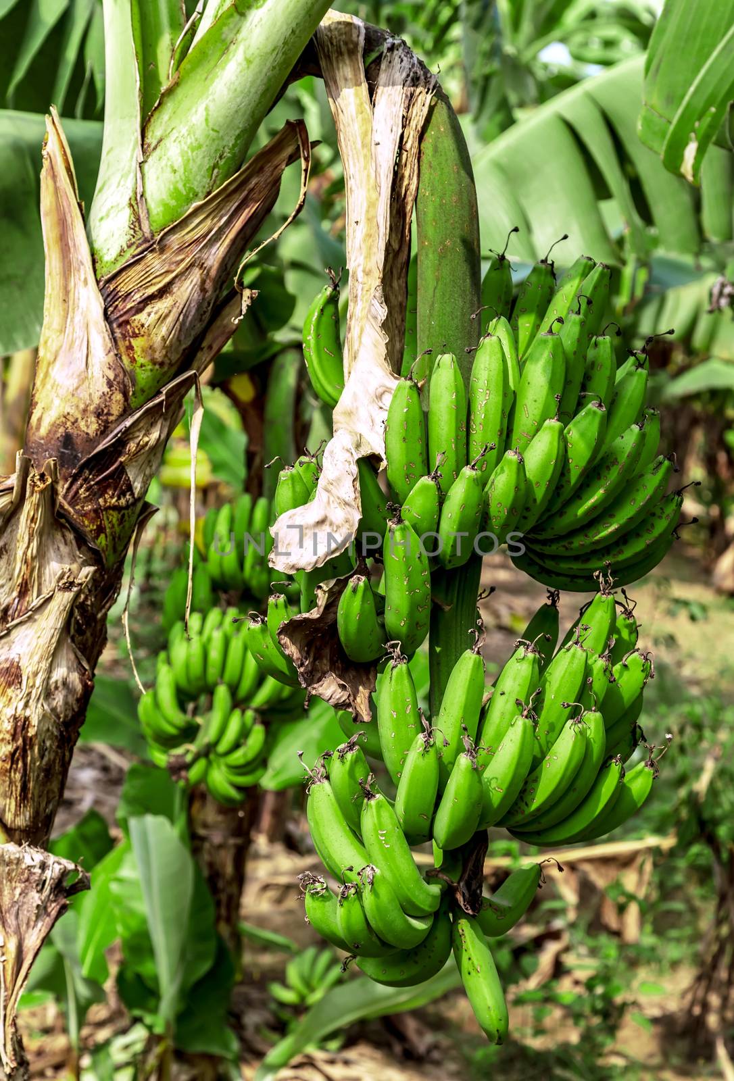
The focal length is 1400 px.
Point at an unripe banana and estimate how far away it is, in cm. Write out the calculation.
Position in the image: (459, 707)
Endpoints: (441, 788), (478, 637)
Size in pixels = sqrt((478 - 441)^2 + (788 - 637)^2) = 155 px
Physical size: about 17.4 cm
Distance from the camera = focal length * physical size / size in pixels = 1400 * 17.4 / 155 = 157.2 cm
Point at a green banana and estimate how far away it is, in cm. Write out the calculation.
Position in the image: (397, 713)
Endpoints: (396, 783), (398, 650)
Size in pixels = sqrt((398 - 396)^2 + (783 - 650)^2) = 133 px
Physical size: about 14.9 cm
Distance from the camera = focal length * physical size / size in pixels = 1400 * 14.9 / 133 = 156.8 cm
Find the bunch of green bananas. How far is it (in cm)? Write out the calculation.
Position in the image: (474, 790)
Endpoints: (344, 946), (632, 612)
Size in pixels = sqrt((632 - 344)^2 + (946 - 612)^2) = 441 px
Physical size: about 49.6 cm
Distance from the camera = focal length * physical size / size in pixels = 1400 * 49.6 / 441 = 157.5 cm
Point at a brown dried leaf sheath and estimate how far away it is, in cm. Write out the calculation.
Position in the image: (370, 271)
Endpoints: (335, 552), (387, 42)
Size in pixels = sqrt((387 - 335)^2 + (552 - 42)^2) = 513 px
Physical size: about 59.2 cm
Distance from the camera = focal length * physical size / size in pixels = 1400 * 59.2 / 513 = 161.6 cm
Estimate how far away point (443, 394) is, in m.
1.562
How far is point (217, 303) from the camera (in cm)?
171.4
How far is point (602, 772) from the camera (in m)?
1.624
